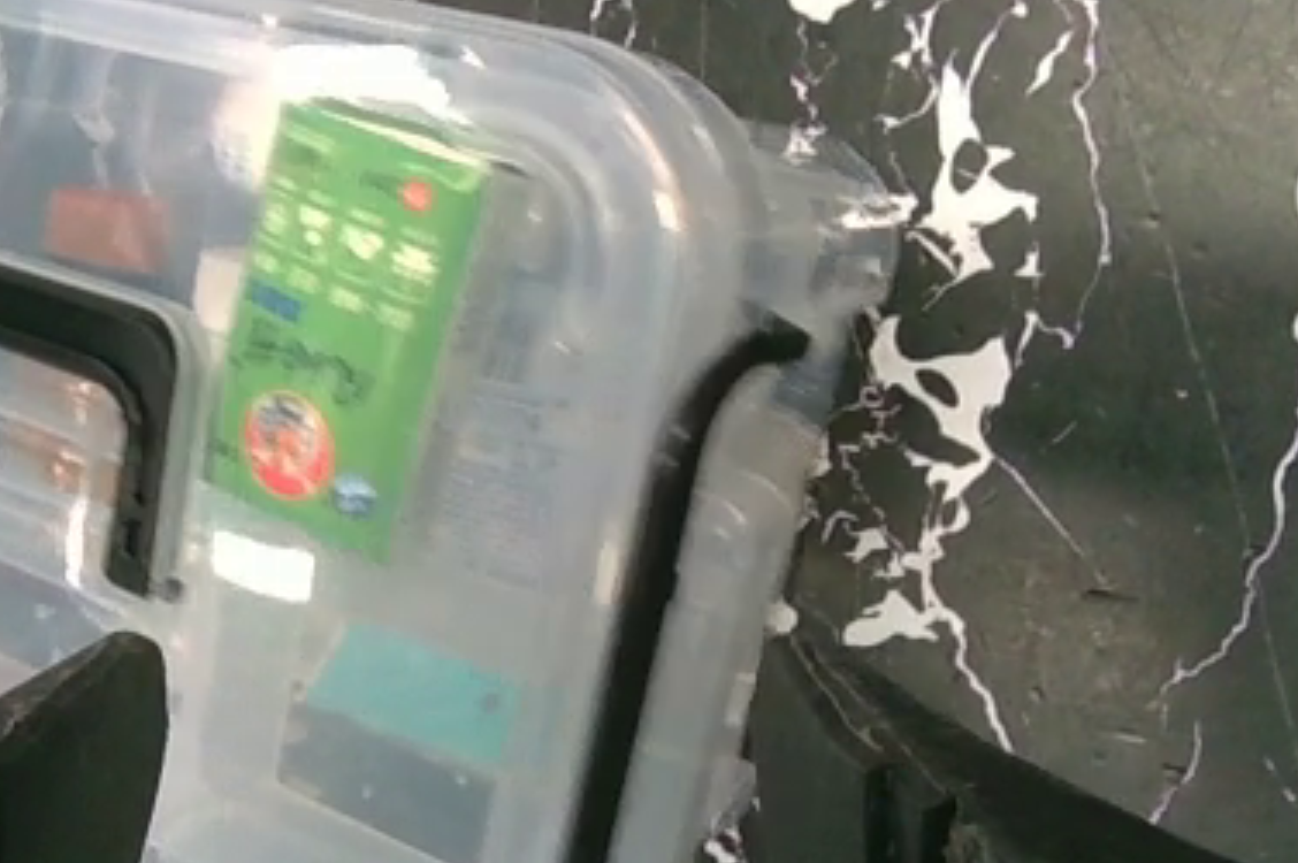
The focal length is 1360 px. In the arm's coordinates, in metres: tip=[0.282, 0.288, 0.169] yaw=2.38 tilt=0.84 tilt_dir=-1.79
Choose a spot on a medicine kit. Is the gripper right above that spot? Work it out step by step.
Medicine kit: pixel (371, 353)
Where the gripper would land: (566, 605)
Error right in the image ≈ -0.027 m
Error up in the image ≈ 0.031 m
Image right, in the arm's axes = (cos(yaw), sin(yaw)) = (cos(2.38), sin(2.38)) = (-0.724, 0.690)
Image up, in the arm's axes = (-sin(yaw), cos(yaw)) = (-0.690, -0.724)
Move = error right × image right + error up × image up = -0.027 × (-0.724, 0.690) + 0.031 × (-0.690, -0.724) = (-0.002, -0.041) m
Target = tip + move = (0.282, 0.288) + (-0.002, -0.041) = (0.280, 0.247) m
Distance to move = √((-0.002)² + (-0.041)²) = 0.041 m
Lined up (within 0.02 m)? 0.041 ≥ 0.02, so no
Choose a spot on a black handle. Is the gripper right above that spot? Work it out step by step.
Black handle: pixel (39, 319)
Where the gripper would land: (566, 605)
Error right in the image ≈ -0.084 m
Error up in the image ≈ 0.035 m
Image right, in the arm's axes = (cos(yaw), sin(yaw)) = (cos(2.38), sin(2.38)) = (-0.724, 0.690)
Image up, in the arm's axes = (-sin(yaw), cos(yaw)) = (-0.690, -0.724)
Move = error right × image right + error up × image up = -0.084 × (-0.724, 0.690) + 0.035 × (-0.690, -0.724) = (0.037, -0.083) m
Target = tip + move = (0.282, 0.288) + (0.037, -0.083) = (0.319, 0.205) m
Distance to move = √(0.037² + (-0.083)²) = 0.091 m
Lined up (within 0.02 m)? 0.091 ≥ 0.02, so no
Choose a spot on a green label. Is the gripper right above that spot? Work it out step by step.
Green label: pixel (371, 215)
Where the gripper would land: (566, 605)
Error right in the image ≈ -0.026 m
Error up in the image ≈ 0.049 m
Image right, in the arm's axes = (cos(yaw), sin(yaw)) = (cos(2.38), sin(2.38)) = (-0.724, 0.690)
Image up, in the arm's axes = (-sin(yaw), cos(yaw)) = (-0.690, -0.724)
Move = error right × image right + error up × image up = -0.026 × (-0.724, 0.690) + 0.049 × (-0.690, -0.724) = (-0.015, -0.053) m
Target = tip + move = (0.282, 0.288) + (-0.015, -0.053) = (0.267, 0.235) m
Distance to move = √((-0.015)² + (-0.053)²) = 0.055 m
Lined up (within 0.02 m)? 0.055 ≥ 0.02, so no
